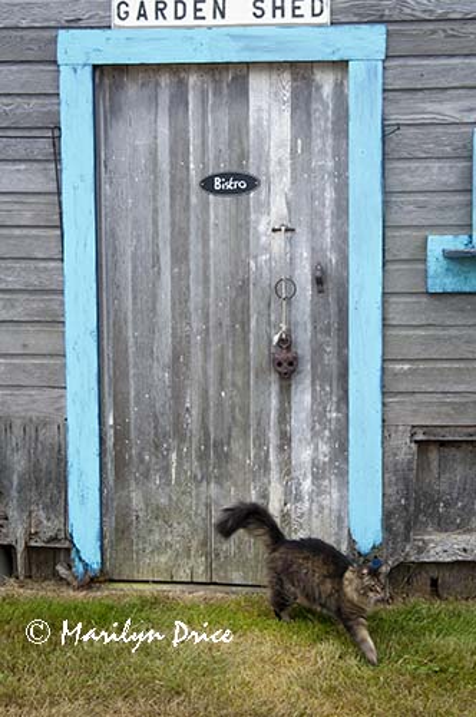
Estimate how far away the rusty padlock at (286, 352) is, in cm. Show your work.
Edge pixels: (285, 331), (285, 379)
Real span ≈ 23.9 cm
Span in pixels = 379 - 331 = 48 px
Focal length ≈ 1120 px
Depth = focal length · real span / span in pixels = 1120 · 23.9 / 48 = 557.7 cm
